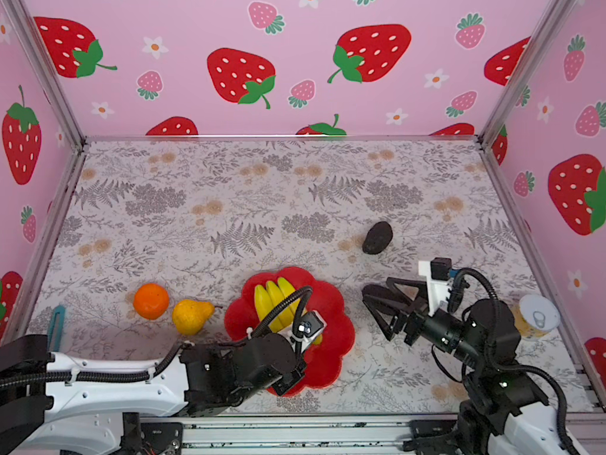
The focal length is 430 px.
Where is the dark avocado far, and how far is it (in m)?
(378, 236), 0.995 m
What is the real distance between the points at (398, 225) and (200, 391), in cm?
67.2
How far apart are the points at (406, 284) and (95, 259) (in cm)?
68.8
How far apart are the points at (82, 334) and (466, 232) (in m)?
0.903
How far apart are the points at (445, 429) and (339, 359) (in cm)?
21.6
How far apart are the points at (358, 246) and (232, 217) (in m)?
0.314
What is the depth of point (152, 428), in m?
0.766
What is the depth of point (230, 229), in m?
1.051
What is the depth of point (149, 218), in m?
1.073
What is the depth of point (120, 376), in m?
0.502
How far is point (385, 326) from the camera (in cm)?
72.0
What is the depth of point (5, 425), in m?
0.411
